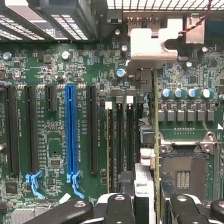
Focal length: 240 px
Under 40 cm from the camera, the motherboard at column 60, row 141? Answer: yep
